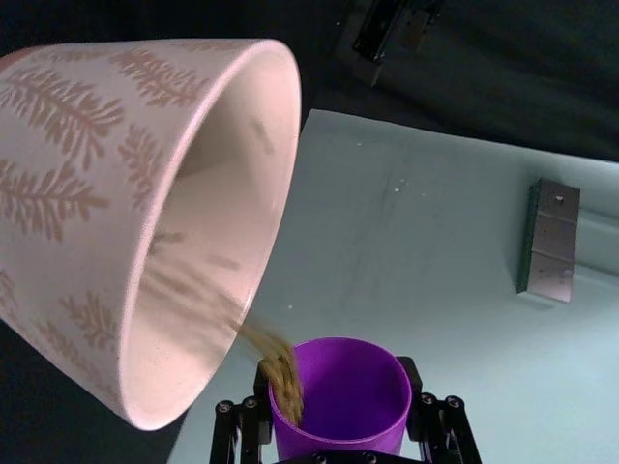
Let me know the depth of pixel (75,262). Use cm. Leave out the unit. 7.8
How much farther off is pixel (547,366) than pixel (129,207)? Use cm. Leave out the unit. 64.7
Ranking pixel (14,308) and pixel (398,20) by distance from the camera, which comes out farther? pixel (398,20)
